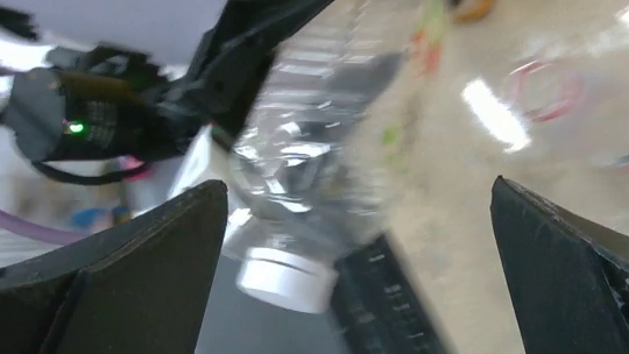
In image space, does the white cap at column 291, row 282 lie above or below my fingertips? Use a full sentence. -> In the picture, the white cap at column 291, row 282 is below the fingertips.
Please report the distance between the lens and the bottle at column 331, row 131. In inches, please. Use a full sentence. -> The estimated depth of the bottle at column 331, row 131 from the camera is 8.4 inches.
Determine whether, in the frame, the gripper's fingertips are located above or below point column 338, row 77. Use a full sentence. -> The gripper's fingertips appear below point column 338, row 77 in the frame.
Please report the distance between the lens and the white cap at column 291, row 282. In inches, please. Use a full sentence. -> The estimated depth of the white cap at column 291, row 282 from the camera is 7.9 inches.
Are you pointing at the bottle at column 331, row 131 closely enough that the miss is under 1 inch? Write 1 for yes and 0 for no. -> 0
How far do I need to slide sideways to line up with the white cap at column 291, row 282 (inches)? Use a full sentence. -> The left-right offset of the white cap at column 291, row 282 with respect to the end effector is 1.2 inches left.
